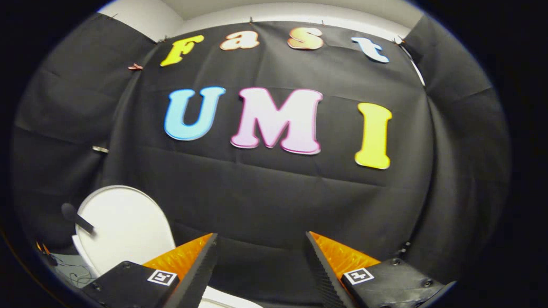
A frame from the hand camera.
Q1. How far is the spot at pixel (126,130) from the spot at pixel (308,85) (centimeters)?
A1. 116.9 cm or so.

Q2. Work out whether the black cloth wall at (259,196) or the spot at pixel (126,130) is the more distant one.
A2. Farther: the spot at pixel (126,130)

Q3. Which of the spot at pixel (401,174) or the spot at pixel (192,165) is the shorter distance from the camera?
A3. The spot at pixel (401,174) is closer to the camera.

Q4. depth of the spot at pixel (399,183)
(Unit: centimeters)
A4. Maybe 56.6 cm.

